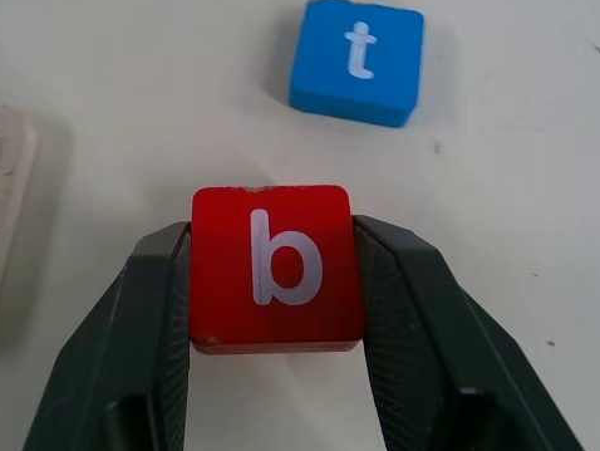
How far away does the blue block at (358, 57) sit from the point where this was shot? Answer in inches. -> 5.1 inches
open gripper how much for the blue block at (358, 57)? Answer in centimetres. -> 3.2 centimetres
